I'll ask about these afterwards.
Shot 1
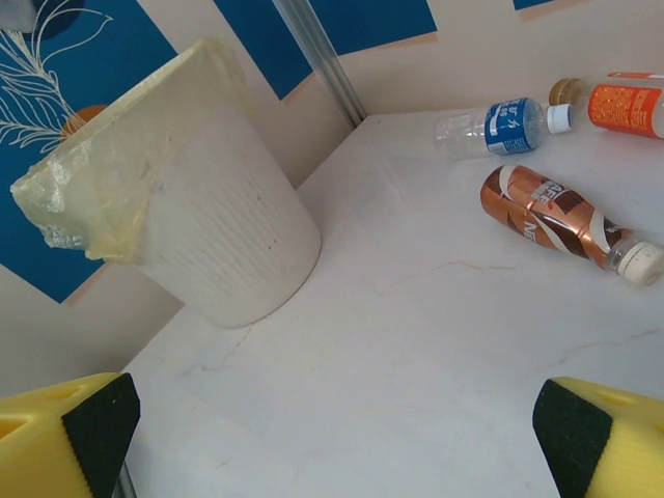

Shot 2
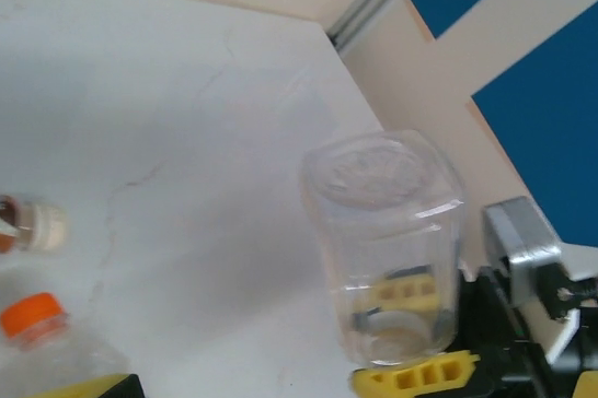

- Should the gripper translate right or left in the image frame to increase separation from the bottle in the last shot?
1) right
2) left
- 1
